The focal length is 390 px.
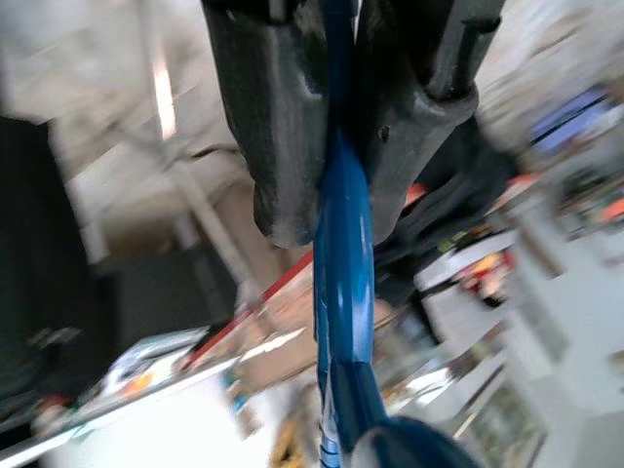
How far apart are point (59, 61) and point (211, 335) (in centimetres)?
76.7

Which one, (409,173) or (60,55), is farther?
(60,55)

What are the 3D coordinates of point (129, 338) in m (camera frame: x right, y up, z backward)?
(-0.402, -0.217, -0.843)

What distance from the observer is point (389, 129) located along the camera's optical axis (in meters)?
0.06

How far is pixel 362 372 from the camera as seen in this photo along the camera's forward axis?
7.0 centimetres

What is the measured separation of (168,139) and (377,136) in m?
0.93

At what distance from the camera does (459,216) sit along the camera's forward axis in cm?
85.7

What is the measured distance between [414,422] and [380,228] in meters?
0.04

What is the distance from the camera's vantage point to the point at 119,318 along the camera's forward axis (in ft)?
2.78

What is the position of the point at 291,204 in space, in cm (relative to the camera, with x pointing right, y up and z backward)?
(-0.4, 0.7, -7.5)

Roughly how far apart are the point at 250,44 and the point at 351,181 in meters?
0.03

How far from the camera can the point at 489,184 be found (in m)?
0.92

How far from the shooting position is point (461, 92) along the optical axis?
6.0cm

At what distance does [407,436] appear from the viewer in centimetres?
5.8

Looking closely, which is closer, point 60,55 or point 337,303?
point 337,303

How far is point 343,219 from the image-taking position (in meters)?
0.07

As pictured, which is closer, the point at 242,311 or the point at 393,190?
the point at 393,190
